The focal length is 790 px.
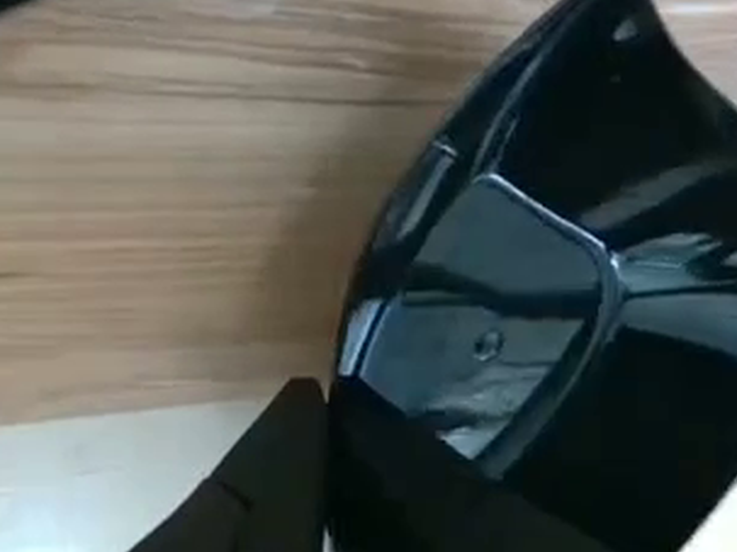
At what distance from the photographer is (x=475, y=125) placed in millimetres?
120

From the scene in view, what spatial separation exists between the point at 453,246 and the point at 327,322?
2.3 cm

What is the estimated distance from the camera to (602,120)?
0.127 meters

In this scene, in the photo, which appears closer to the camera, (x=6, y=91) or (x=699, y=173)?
(x=6, y=91)

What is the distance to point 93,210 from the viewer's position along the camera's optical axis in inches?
4.01

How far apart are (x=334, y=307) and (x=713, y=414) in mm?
75

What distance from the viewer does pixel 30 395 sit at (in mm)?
107

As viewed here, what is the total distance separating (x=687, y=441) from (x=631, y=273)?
0.119 ft

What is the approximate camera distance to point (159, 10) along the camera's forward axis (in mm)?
95

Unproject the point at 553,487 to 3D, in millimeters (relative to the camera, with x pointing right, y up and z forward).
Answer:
(31, -37, 143)

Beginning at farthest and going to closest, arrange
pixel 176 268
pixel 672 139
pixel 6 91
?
pixel 672 139
pixel 176 268
pixel 6 91

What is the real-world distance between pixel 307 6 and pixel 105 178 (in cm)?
3.5

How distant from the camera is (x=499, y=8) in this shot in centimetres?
11.8

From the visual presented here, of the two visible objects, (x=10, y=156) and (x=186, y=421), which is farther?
(x=186, y=421)

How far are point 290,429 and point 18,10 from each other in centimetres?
5.8

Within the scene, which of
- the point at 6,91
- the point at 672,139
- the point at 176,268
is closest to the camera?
the point at 6,91

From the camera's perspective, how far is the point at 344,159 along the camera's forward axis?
11.6 cm

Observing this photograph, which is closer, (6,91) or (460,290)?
(6,91)

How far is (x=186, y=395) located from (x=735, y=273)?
0.095 meters

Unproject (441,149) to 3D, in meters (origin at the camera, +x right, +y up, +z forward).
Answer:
(0.010, 0.019, 0.119)

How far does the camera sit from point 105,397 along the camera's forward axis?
0.114 metres

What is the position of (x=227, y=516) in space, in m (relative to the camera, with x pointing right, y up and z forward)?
(-0.012, -0.020, 0.066)

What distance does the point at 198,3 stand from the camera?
98 millimetres
